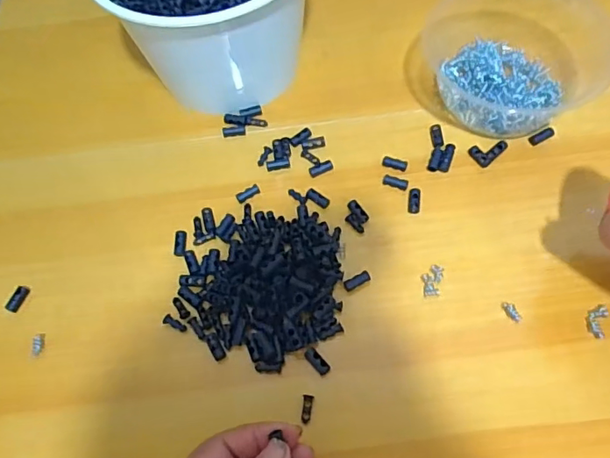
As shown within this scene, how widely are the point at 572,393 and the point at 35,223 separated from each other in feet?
1.28

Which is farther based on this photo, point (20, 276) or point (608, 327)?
point (20, 276)

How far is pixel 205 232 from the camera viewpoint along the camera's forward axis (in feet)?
1.28

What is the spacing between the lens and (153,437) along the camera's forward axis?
33.9 cm

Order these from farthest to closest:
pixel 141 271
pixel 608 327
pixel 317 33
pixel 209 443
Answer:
pixel 317 33
pixel 141 271
pixel 608 327
pixel 209 443

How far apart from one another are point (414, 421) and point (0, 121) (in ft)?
1.31

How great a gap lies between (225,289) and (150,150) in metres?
0.14

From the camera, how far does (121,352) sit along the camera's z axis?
35.8 centimetres

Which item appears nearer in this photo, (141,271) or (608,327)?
(608,327)

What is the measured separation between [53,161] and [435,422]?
13.51 inches

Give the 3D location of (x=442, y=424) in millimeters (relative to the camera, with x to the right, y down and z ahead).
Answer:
(85, 121, 322)

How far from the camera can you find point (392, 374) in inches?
13.26

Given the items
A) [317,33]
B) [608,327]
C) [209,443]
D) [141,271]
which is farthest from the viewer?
[317,33]

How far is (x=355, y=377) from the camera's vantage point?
0.34 meters

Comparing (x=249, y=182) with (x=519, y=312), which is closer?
(x=519, y=312)

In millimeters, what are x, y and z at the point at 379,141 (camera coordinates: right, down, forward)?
(59, -68, 415)

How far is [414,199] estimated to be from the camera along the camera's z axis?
39.0cm

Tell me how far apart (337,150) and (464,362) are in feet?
0.60

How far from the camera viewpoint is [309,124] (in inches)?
16.81

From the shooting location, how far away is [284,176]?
40.7 centimetres

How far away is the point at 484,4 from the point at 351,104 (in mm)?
162

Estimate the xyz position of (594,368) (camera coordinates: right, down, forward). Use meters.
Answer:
(0.181, 0.087, 0.323)

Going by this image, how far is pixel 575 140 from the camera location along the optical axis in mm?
404
